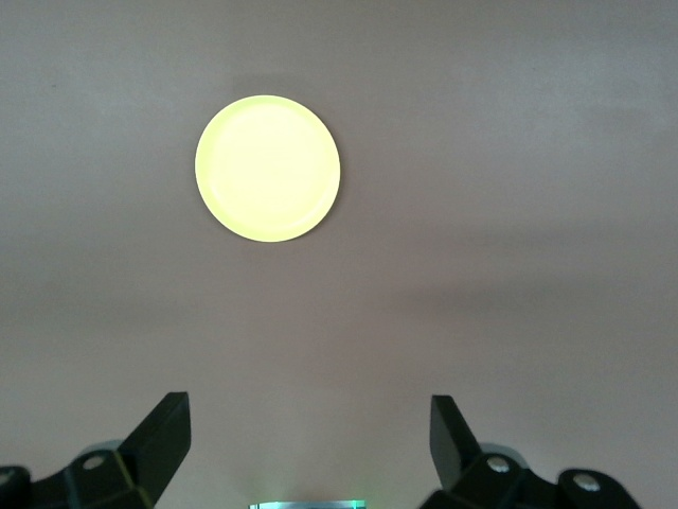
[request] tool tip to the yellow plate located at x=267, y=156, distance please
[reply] 42.5 centimetres.
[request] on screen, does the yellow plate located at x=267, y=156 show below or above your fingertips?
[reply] Above.
